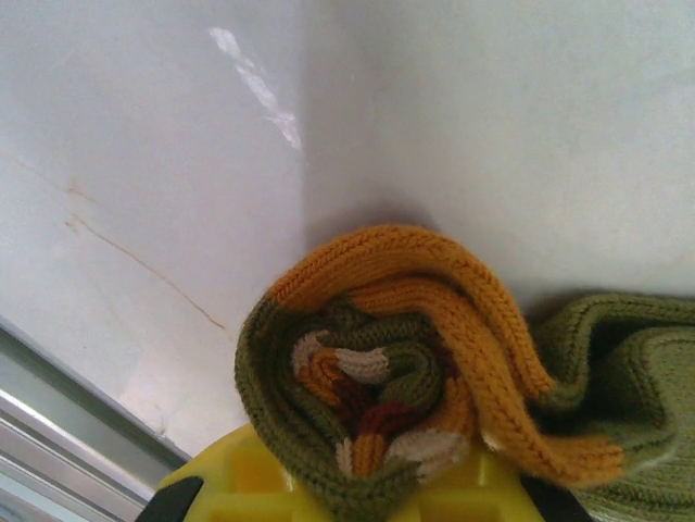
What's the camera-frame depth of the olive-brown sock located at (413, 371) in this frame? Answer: Looks like 7.3 centimetres.
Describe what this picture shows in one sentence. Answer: A rolled-up knitted item in green, orange, cream and dark red rests by a yellow gripper against a pale, scuffed surface, with more green knitted fabric to the right and metal rails at the lower left.
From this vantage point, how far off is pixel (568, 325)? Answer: That's 7.2 centimetres.
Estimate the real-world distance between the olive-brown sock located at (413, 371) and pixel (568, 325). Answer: Around 2.8 centimetres, point to point.
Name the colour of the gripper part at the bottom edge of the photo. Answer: Yellow, with black parts
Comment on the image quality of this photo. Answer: The image is slightly soft and grainy, but the knitted texture is still visible.
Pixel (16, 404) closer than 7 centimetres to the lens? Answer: Nope
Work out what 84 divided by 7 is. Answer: 12
